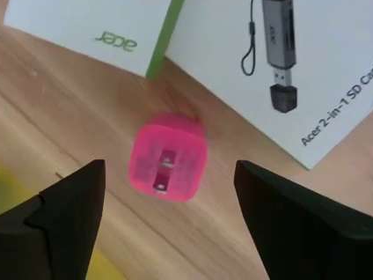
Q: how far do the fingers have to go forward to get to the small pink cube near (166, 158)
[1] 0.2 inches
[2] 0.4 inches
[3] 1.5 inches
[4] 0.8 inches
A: 4
